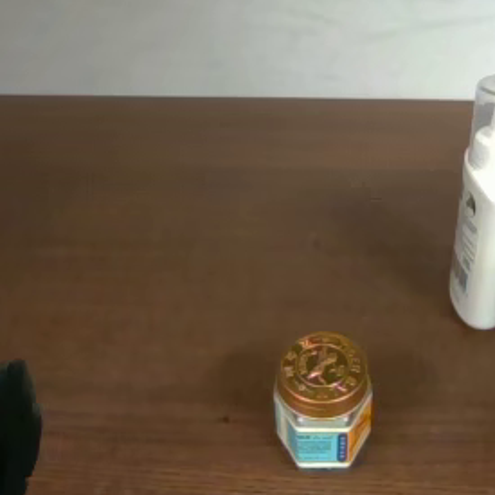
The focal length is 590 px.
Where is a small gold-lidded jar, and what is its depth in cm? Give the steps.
Position in the image: (321, 395)
Endpoints: (323, 332), (323, 467)
Size in pixels = 467 − 332 = 135 px
True size ≈ 6.0 cm
Depth = focal length × true size / size in pixels = 590 × 6.0 / 135 = 26.2 cm
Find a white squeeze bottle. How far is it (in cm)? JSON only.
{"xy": [494, 198], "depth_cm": 29.7}
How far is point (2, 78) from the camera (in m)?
0.655
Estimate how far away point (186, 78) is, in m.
0.640
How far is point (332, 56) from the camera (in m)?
0.618
